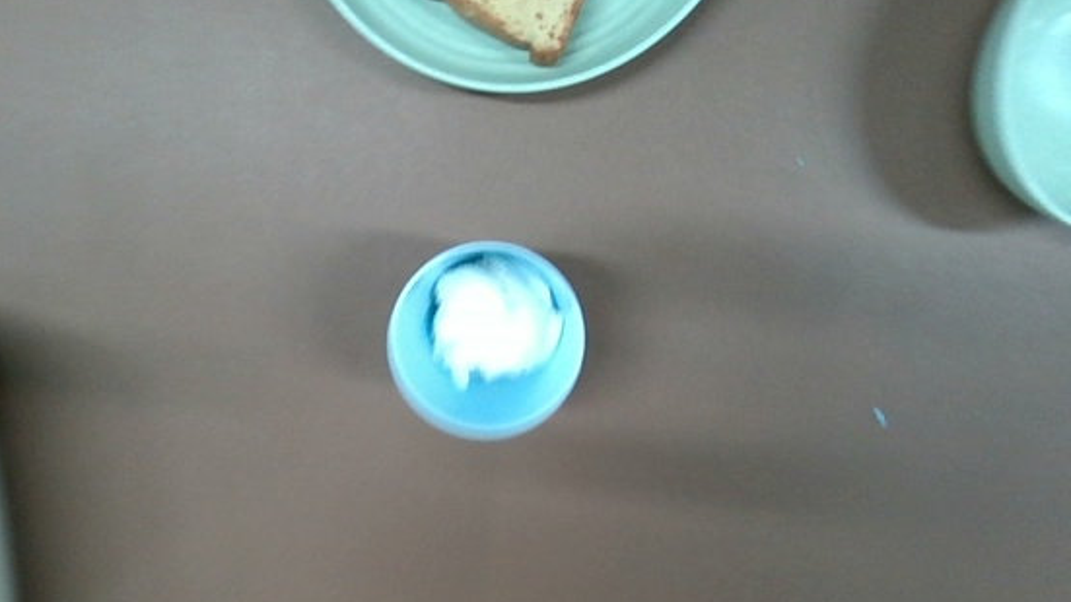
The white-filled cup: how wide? 8.2 cm
